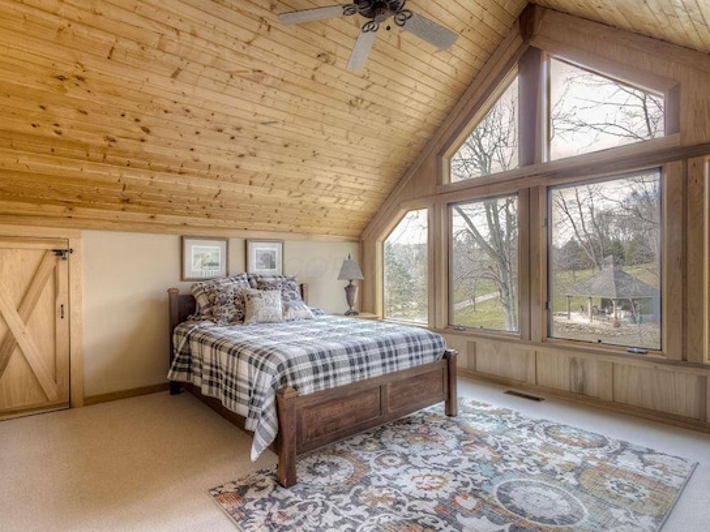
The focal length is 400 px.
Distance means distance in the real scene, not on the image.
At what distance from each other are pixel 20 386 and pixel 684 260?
5773 millimetres

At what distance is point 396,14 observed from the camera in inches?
92.6

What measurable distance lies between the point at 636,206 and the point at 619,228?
0.23 m

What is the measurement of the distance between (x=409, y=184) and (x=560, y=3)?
2.42 metres

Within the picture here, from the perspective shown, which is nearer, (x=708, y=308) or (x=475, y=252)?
(x=708, y=308)

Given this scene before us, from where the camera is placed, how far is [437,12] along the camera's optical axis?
3617 mm

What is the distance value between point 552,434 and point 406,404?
3.68ft

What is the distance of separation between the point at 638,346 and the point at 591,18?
2.98 meters

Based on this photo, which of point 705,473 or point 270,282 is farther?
point 270,282

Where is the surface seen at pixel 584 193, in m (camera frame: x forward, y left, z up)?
(3.98, -2.21, 0.70)

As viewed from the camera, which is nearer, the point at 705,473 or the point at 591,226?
the point at 705,473

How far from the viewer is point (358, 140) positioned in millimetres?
4500

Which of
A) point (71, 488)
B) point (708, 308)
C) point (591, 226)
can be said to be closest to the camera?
point (71, 488)

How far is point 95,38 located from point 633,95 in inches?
171

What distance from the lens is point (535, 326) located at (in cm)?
424

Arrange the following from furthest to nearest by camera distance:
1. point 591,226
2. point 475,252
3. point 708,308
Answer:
point 475,252
point 591,226
point 708,308

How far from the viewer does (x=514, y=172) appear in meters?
4.35

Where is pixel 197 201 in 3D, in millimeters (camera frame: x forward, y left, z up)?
(4207, 1674, 687)

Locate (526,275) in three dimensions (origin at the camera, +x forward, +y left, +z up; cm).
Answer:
(430, -180, -10)

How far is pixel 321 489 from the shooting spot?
7.72 ft

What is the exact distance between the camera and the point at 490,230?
4.69 meters

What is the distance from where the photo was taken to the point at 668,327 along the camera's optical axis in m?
3.44

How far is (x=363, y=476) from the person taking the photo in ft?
8.18
